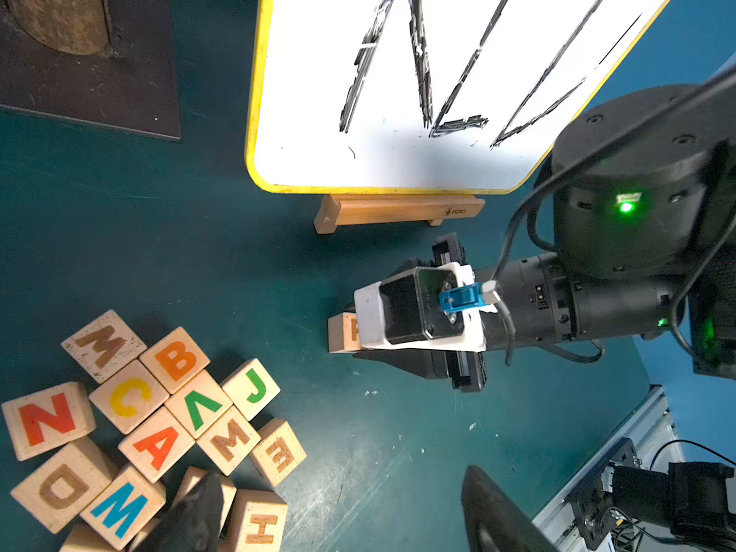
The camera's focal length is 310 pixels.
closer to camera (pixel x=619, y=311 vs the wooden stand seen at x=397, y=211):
pixel x=619, y=311
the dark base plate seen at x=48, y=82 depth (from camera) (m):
0.20
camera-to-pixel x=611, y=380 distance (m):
0.55
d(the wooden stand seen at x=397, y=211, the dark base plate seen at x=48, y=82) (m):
0.27
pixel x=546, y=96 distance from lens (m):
0.31
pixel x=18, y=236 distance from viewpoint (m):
0.17
